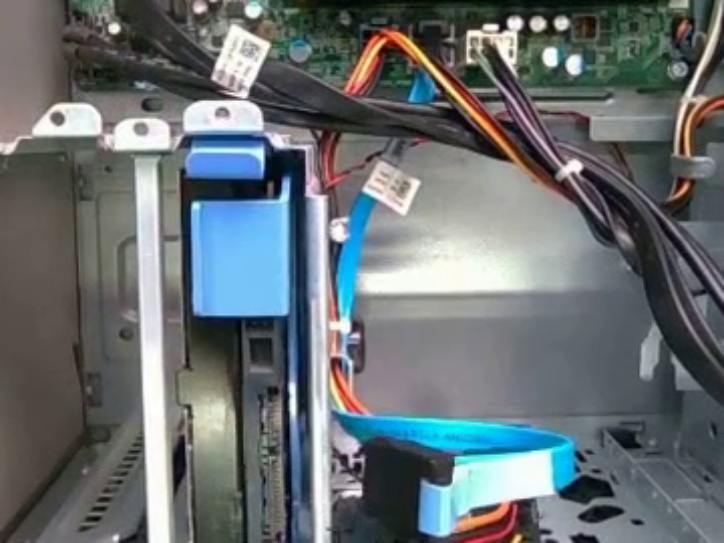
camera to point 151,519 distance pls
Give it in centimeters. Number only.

19.0

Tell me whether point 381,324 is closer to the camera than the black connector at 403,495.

No.

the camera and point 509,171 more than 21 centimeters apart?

Yes.

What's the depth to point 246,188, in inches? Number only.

7.0

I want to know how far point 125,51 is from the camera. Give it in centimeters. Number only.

25.9

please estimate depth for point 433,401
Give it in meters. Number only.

0.349

